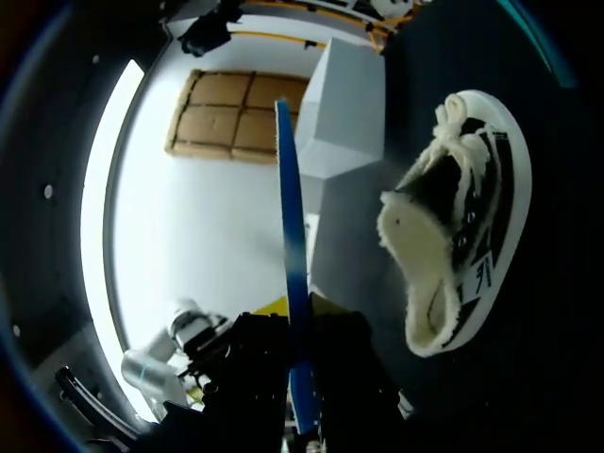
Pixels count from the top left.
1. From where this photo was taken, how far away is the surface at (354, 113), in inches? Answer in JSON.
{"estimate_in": 13.3}
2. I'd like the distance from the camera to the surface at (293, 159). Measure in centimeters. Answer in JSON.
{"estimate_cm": 9.2}
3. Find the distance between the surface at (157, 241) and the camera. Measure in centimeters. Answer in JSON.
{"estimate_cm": 133.4}
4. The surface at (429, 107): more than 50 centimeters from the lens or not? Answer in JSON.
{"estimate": false}
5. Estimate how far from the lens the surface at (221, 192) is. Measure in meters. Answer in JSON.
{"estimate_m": 1.435}
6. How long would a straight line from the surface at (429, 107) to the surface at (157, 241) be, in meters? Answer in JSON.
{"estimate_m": 1.813}
